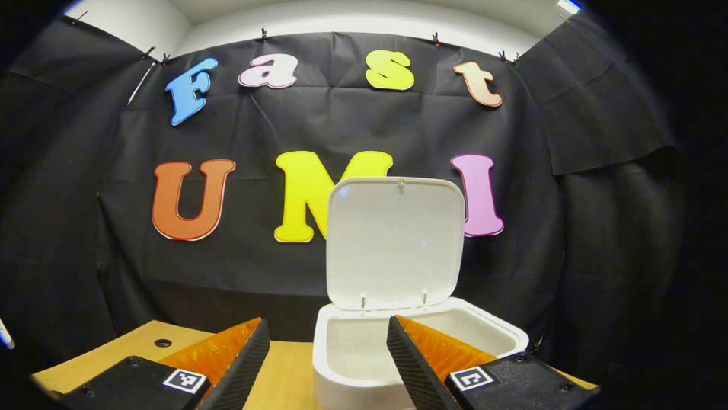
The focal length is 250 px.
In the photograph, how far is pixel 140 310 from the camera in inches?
19.67

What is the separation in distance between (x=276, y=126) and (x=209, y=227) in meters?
0.44

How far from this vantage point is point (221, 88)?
0.73 m

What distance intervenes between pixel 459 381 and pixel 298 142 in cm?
79.0

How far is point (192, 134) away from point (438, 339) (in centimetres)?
94.7

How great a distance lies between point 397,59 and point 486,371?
1.14m

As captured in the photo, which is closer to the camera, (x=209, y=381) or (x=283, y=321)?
(x=209, y=381)

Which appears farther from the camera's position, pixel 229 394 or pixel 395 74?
pixel 395 74

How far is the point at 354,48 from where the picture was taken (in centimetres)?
84.8

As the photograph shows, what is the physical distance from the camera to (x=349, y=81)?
2.701ft

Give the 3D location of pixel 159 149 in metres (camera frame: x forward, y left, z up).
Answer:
(0.641, 0.738, 0.254)

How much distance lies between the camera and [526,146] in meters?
0.76

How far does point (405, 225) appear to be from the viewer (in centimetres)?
32.2

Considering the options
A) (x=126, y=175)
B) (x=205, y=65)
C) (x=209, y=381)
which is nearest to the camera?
(x=209, y=381)

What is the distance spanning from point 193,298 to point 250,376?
2.295 feet

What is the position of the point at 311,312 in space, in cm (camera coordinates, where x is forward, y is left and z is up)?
(61.4, 14.1, -34.3)

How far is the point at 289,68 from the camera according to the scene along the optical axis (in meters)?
0.80

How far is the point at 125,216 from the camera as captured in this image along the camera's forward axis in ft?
1.74

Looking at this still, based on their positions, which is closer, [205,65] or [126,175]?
[126,175]

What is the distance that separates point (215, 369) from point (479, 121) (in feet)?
3.34

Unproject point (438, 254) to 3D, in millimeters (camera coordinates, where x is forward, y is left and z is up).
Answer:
(327, -107, -77)

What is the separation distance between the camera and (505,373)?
60 mm

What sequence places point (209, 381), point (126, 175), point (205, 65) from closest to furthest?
point (209, 381) < point (126, 175) < point (205, 65)
